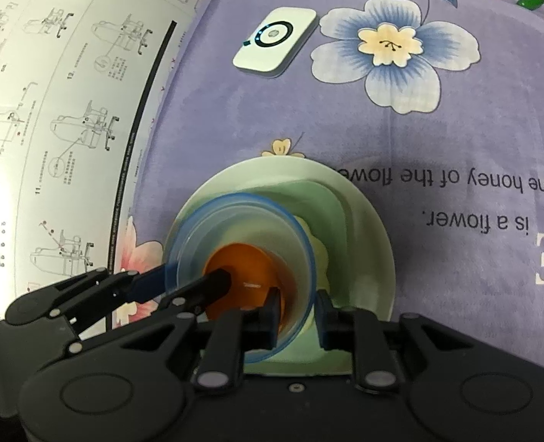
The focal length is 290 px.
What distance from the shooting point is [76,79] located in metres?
0.25

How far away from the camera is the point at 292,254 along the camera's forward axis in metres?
0.15

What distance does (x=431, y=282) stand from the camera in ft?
0.56

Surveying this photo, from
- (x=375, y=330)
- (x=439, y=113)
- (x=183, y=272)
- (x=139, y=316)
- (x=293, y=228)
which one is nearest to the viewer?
(x=375, y=330)

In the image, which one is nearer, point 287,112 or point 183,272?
point 183,272

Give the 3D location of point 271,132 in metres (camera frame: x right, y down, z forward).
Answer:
(-0.001, -0.079, 0.247)

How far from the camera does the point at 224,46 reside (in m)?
0.29

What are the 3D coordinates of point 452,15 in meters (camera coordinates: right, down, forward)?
(0.189, -0.227, 0.200)

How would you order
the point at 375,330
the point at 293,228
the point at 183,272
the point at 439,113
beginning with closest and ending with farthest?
the point at 375,330 < the point at 293,228 < the point at 183,272 < the point at 439,113

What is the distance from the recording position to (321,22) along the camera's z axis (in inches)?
10.12

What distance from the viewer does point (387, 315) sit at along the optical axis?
0.518 ft

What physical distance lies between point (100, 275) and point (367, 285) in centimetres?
18.4

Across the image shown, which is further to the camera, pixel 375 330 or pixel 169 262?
pixel 169 262

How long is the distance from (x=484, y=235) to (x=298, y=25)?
0.866ft

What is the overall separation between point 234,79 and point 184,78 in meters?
0.07

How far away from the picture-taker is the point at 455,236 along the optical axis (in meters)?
0.17

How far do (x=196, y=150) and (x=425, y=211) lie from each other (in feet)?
0.71

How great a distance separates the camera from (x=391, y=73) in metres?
0.21

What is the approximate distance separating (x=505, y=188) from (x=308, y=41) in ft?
0.78

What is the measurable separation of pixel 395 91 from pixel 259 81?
134mm

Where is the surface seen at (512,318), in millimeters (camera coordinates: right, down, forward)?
(167, 68, 138)

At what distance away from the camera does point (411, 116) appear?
200 millimetres

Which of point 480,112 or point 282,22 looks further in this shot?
point 282,22
